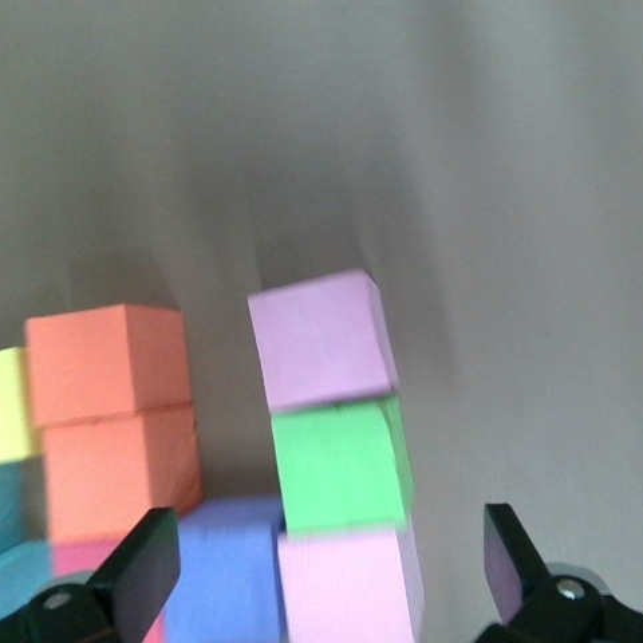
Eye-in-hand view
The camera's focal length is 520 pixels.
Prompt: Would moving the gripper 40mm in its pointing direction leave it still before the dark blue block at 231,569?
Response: yes

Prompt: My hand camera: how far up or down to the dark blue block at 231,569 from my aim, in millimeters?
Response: down 70mm

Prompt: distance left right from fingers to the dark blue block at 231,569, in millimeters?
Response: left 54mm

